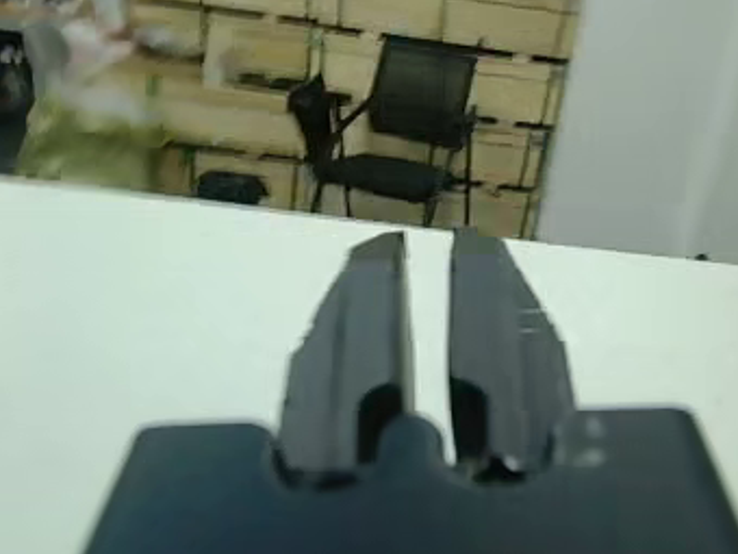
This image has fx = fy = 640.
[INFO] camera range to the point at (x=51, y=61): 2.41 m.
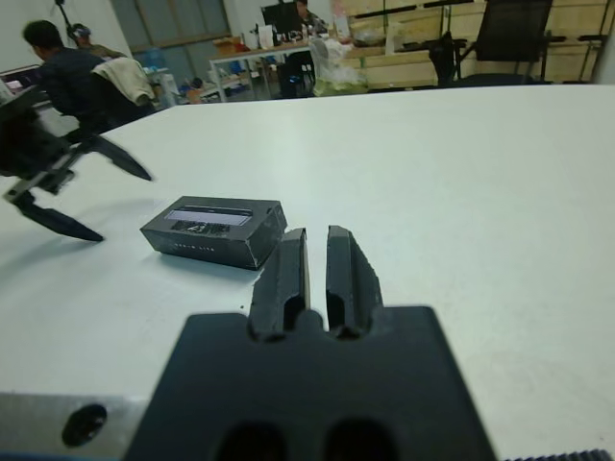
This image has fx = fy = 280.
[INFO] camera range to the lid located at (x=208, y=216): 0.24 m.
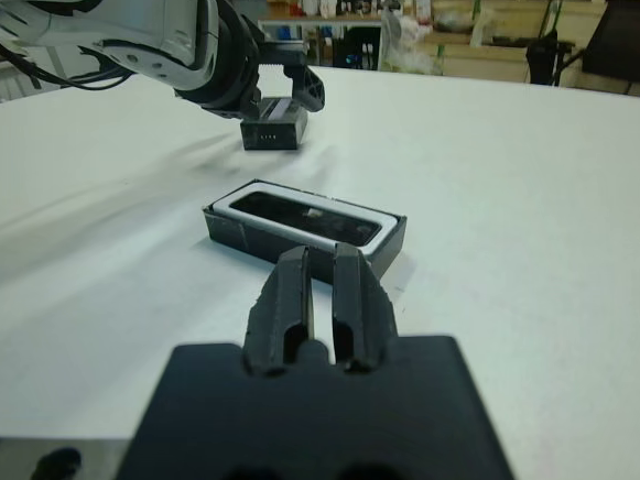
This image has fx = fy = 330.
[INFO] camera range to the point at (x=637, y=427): 0.10 m.
